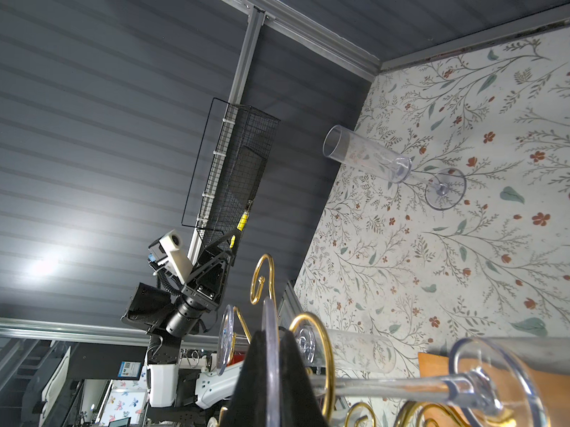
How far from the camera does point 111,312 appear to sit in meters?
0.778

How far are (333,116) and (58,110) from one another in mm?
750

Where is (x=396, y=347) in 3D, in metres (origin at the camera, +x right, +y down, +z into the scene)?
(0.207, 0.235, 0.463)

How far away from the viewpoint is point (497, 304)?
34.2 cm

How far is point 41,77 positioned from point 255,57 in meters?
0.523

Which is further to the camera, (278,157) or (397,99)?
(278,157)

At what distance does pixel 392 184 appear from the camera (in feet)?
1.840

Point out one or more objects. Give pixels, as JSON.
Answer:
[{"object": "tall clear flute", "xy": [370, 156]}]

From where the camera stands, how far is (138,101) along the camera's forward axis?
60.8 centimetres

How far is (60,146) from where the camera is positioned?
59.2 centimetres

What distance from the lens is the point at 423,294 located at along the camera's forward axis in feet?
1.437

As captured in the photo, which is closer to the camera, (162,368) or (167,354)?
(167,354)

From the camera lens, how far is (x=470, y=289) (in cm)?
37.4

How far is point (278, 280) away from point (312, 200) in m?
0.320

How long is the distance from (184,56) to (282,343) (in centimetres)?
72.4

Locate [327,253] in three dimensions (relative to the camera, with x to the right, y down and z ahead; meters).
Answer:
(0.126, 0.114, 0.737)

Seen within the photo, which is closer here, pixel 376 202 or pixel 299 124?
pixel 376 202

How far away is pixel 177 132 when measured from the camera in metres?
0.659
